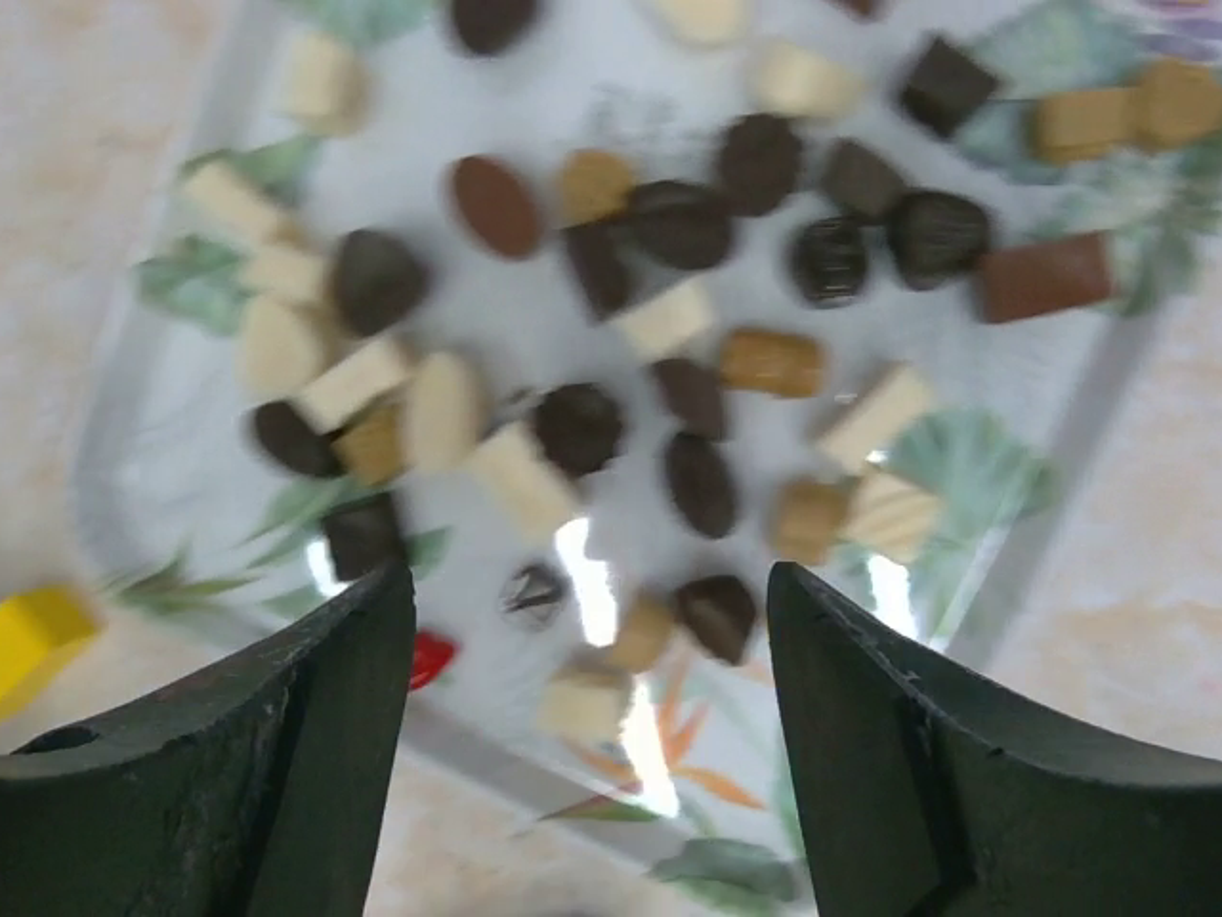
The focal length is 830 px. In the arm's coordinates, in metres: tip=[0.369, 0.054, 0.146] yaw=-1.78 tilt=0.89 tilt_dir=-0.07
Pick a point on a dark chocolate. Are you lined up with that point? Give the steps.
Dark chocolate: pixel (716, 610)
Going straight down, the gripper lands at: (660, 530)
Gap right in the image ≈ 0.018 m
Gap up in the image ≈ -0.024 m
Image right, in the arm's axes = (cos(yaw), sin(yaw)) = (cos(-1.78), sin(-1.78)) = (-0.208, -0.978)
Image up, in the arm's axes = (-sin(yaw), cos(yaw)) = (0.978, -0.208)
Move = gap right * image right + gap up * image up = 0.018 * (-0.208, -0.978) + (-0.024) * (0.978, -0.208) = (-0.027, -0.013) m
New position = tip + move = (0.369, 0.054) + (-0.027, -0.013) = (0.342, 0.041) m
Length of the move = sqrt((-0.027)^2 + (-0.013)^2) = 0.030 m
Lined up (within 0.02 m)? 0.030 >= 0.02, so no
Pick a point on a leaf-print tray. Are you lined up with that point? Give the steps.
Leaf-print tray: pixel (205, 553)
Going straight down, the gripper lands at: (660, 530)
Gap right in the image ≈ -0.166 m
Gap up in the image ≈ -0.011 m
Image right, in the arm's axes = (cos(yaw), sin(yaw)) = (cos(-1.78), sin(-1.78)) = (-0.208, -0.978)
Image up, in the arm's axes = (-sin(yaw), cos(yaw)) = (0.978, -0.208)
Move = gap right * image right + gap up * image up = -0.166 * (-0.208, -0.978) + (-0.011) * (0.978, -0.208) = (0.024, 0.165) m
New position = tip + move = (0.369, 0.054) + (0.024, 0.165) = (0.393, 0.219) m
Length of the move = sqrt(0.024^2 + 0.165^2) = 0.167 m
Lined up (within 0.02 m)? 0.167 >= 0.02, so no
